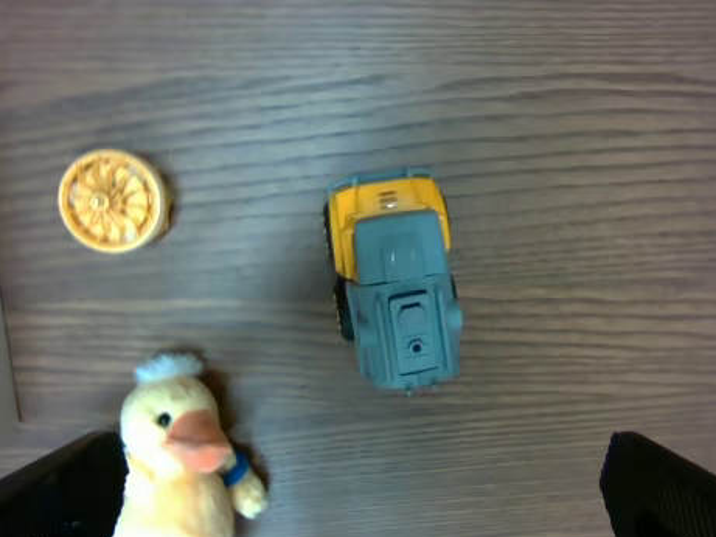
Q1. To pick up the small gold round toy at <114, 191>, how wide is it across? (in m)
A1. About 0.053 meters.

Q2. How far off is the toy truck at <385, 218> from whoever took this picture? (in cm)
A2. About 22.0 centimeters from the camera.

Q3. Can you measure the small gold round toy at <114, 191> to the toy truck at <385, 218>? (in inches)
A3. It's about 5.4 inches.

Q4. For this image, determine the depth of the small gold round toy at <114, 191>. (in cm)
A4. Close to 25.1 centimeters.

